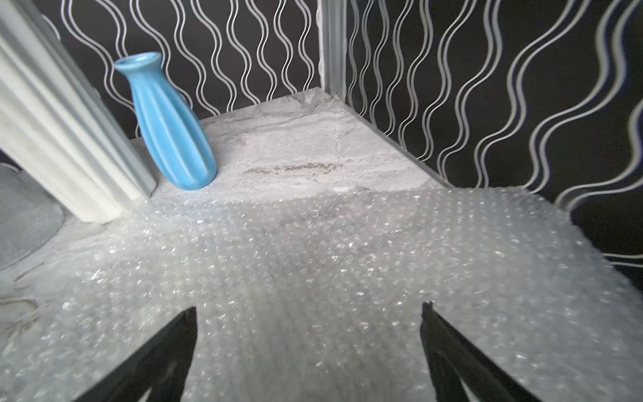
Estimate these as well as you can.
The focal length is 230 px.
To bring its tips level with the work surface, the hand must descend 3 inches.
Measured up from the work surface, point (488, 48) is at 4 inches.
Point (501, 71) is 4 inches above the work surface.
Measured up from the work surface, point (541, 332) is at 0 inches.
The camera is 7 inches above the work surface.
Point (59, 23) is 6 inches above the work surface.
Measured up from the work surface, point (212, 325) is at 0 inches.
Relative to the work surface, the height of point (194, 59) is 3 inches.
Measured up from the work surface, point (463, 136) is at 1 inch.
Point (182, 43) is 4 inches above the work surface.
